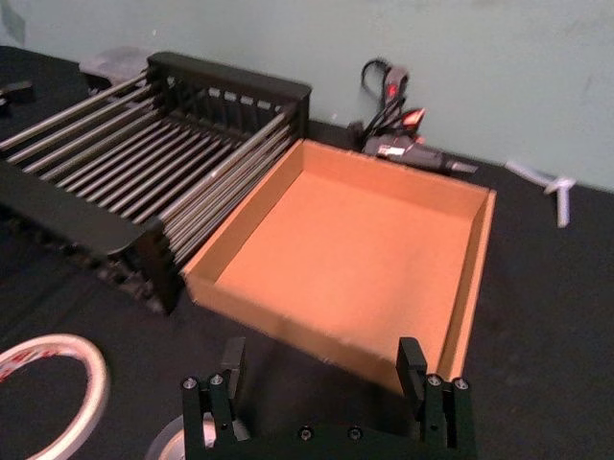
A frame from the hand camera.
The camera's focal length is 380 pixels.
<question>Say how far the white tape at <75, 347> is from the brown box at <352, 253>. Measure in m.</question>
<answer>Approx. 0.23 metres.</answer>
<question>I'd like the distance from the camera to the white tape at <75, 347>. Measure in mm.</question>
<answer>Approx. 268 millimetres.</answer>
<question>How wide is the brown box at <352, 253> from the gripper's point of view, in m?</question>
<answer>Approx. 0.20 metres.</answer>
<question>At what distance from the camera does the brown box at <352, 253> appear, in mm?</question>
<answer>Approx. 343 millimetres.</answer>
